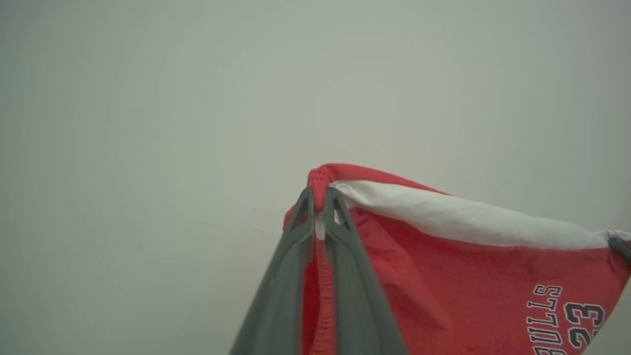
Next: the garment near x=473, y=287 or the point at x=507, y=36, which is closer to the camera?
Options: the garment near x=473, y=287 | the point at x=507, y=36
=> the garment near x=473, y=287
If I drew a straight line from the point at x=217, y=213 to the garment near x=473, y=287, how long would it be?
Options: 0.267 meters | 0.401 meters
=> 0.267 meters
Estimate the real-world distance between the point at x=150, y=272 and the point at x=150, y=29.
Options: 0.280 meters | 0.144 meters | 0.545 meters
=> 0.280 meters
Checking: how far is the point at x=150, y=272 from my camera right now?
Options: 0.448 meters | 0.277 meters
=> 0.277 meters
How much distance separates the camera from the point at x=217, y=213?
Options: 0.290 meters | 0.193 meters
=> 0.290 meters
